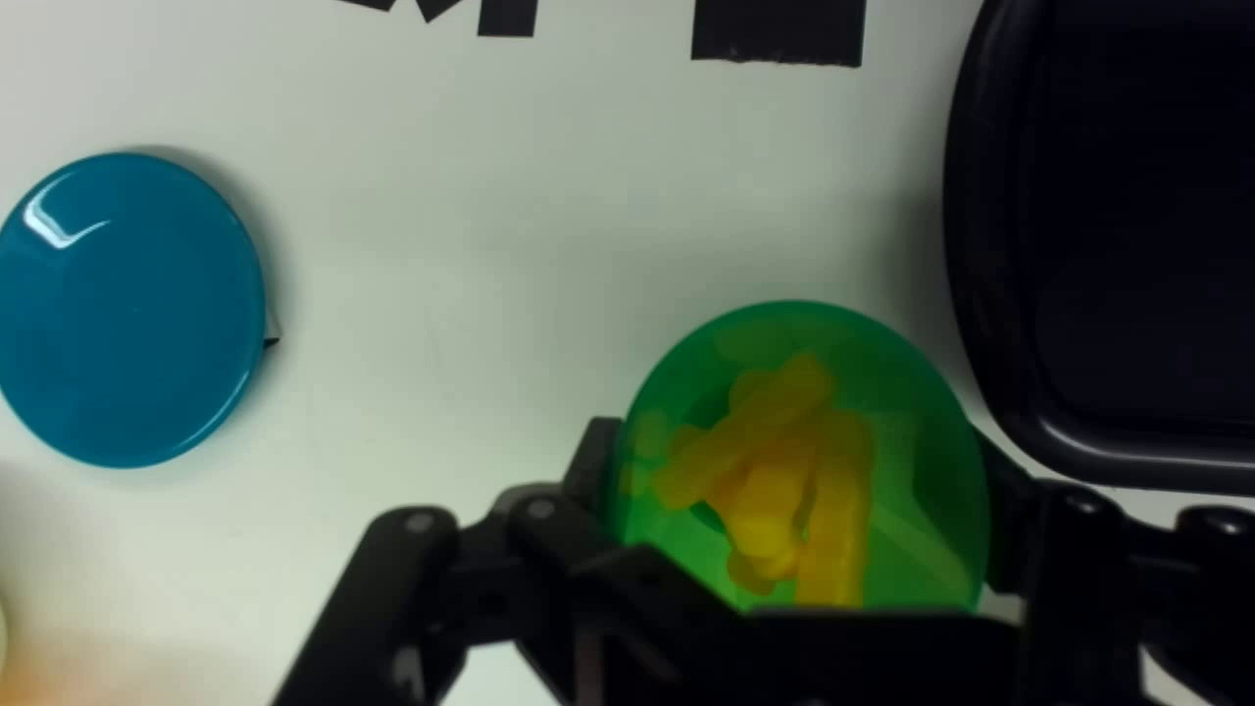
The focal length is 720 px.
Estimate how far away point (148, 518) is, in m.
0.235
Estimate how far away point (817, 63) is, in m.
0.212
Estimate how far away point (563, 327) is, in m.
0.220
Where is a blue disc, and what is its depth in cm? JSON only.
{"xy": [127, 313], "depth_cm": 22.9}
